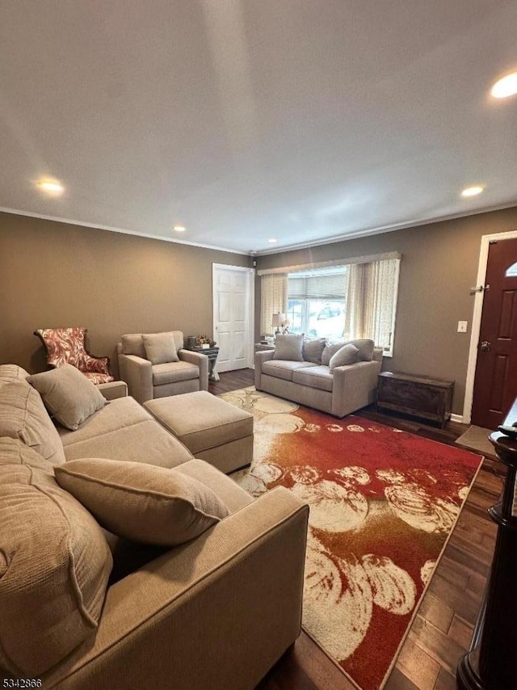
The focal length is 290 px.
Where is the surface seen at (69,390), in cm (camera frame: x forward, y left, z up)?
(201, 132, -32)

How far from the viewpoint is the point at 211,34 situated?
1.15 m

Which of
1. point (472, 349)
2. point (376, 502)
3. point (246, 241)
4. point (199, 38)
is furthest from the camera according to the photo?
point (246, 241)

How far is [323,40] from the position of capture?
3.80ft

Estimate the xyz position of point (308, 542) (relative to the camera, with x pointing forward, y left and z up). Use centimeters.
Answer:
(165, -29, -112)

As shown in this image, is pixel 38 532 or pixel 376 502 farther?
pixel 376 502

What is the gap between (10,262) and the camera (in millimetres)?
3393

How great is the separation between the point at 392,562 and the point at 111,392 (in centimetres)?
246

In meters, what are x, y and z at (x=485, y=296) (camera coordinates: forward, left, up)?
(3.14, -2.47, 0.53)

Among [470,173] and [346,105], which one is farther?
[470,173]

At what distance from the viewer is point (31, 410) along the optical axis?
1497 mm

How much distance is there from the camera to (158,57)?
1.26 m

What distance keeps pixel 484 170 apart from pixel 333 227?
1817 mm

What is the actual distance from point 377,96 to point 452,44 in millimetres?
346

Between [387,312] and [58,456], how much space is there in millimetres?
3869

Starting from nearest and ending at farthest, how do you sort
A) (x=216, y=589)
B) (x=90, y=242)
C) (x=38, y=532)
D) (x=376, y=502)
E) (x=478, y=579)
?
(x=38, y=532), (x=216, y=589), (x=478, y=579), (x=376, y=502), (x=90, y=242)

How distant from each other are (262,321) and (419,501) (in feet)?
14.0

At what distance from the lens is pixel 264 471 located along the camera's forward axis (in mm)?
2328

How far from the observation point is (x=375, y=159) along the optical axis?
6.78ft

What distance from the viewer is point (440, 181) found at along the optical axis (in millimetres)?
2430

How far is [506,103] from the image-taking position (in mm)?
1497

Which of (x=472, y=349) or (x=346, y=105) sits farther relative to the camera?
(x=472, y=349)

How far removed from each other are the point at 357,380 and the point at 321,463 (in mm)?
1391
